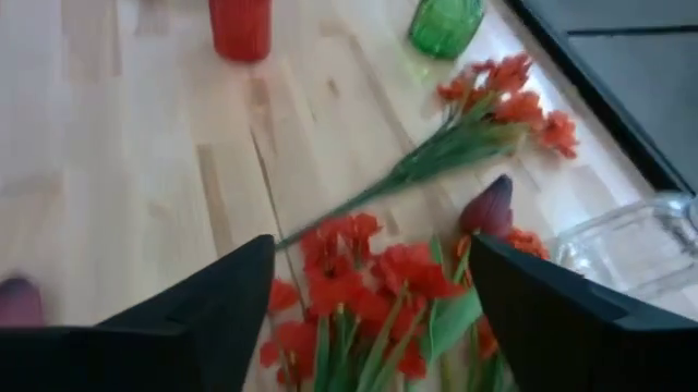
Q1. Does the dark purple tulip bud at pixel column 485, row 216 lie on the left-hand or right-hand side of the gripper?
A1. right

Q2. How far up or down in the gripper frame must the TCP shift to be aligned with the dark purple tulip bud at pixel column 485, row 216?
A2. down by 49 millimeters

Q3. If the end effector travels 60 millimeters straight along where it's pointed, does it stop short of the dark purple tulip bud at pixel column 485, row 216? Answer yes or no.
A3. yes

